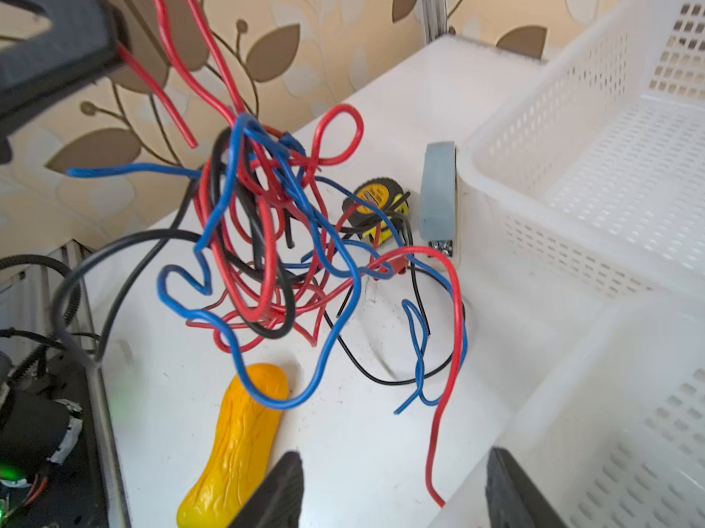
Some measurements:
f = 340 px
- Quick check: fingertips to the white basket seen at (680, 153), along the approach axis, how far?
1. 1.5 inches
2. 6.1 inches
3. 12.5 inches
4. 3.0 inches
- 3
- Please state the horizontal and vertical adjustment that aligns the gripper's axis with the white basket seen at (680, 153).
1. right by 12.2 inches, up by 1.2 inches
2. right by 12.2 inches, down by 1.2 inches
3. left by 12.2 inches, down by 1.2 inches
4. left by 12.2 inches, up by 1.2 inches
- 1
